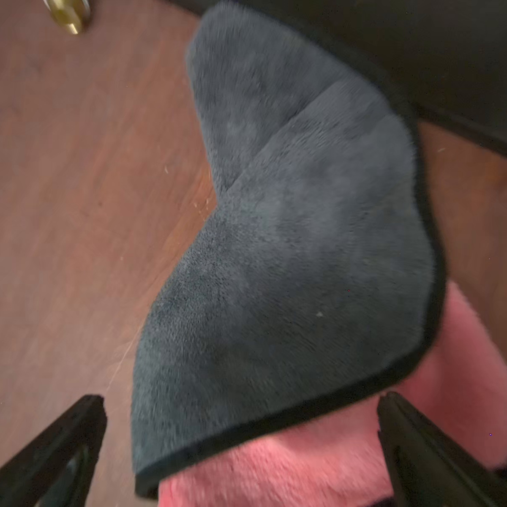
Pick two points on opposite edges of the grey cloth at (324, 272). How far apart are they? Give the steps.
Physical span ≈ 13.1 cm
Edges: (187, 249), (443, 293)
Apparent span = sqrt((443 - 187)^2 + (293 - 249)^2) = 260 px
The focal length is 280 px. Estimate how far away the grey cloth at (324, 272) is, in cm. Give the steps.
Depth = focal length * physical span / apparent span = 280 * 13.1 / 260 = 14.1 cm
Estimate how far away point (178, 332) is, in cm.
14.7
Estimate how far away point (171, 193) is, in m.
0.178
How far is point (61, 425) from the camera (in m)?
0.075
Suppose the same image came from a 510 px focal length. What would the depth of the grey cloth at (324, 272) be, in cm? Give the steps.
Depth = focal length * physical span / apparent span = 510 * 13.1 / 260 = 25.7 cm
